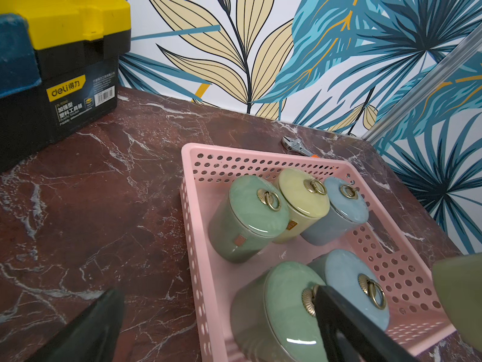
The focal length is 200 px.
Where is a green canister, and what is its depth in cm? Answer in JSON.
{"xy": [250, 217], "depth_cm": 22.0}
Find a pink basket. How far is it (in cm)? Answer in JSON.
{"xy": [419, 326], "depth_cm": 26.7}
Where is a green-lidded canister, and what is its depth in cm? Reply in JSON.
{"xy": [274, 327], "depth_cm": 16.8}
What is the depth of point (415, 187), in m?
0.661
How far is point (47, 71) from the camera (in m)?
0.208
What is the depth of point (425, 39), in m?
0.540
